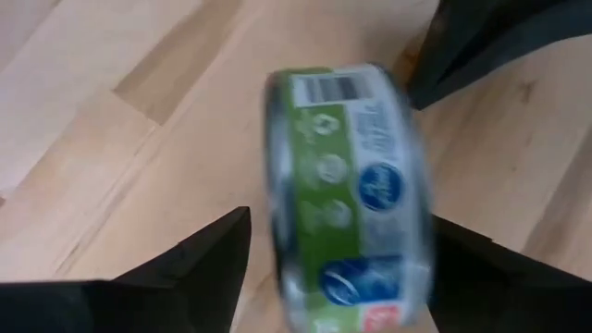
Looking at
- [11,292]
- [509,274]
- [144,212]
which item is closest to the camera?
[11,292]

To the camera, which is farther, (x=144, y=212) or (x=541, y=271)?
(x=144, y=212)

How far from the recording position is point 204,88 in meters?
0.153

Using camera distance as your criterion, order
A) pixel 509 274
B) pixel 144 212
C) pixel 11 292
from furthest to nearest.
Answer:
pixel 144 212 → pixel 509 274 → pixel 11 292

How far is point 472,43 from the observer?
12.2 centimetres

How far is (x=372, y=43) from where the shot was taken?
16.0 centimetres

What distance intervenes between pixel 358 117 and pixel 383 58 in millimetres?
99

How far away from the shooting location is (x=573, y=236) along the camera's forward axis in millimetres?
150

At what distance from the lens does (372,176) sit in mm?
72

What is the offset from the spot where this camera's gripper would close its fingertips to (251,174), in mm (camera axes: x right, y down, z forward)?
(-36, -15, 39)

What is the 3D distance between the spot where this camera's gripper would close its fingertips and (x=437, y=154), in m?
0.078

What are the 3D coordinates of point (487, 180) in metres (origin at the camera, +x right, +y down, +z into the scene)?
(0.094, 0.007, 0.152)

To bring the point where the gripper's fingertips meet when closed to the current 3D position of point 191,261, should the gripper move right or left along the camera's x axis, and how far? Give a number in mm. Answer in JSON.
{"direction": "left", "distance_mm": 35}

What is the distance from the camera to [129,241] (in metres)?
0.142

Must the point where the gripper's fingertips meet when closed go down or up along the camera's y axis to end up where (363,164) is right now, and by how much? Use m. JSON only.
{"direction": "up", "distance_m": 0.019}

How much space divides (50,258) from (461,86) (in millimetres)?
205

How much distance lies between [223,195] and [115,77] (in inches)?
3.27

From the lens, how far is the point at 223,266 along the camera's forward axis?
0.077 metres

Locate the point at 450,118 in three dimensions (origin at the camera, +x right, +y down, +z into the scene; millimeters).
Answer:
(77, -25, 156)

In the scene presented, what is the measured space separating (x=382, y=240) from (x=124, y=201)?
12.9cm

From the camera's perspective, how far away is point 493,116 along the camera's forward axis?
0.157 m

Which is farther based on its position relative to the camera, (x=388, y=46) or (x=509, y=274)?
(x=388, y=46)

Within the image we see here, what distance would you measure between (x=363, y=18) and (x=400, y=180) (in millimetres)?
123

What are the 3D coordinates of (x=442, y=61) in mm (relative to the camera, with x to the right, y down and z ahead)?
(60, -45, 127)

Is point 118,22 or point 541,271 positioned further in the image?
point 118,22

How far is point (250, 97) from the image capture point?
154 mm

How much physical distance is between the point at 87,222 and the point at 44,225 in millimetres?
20
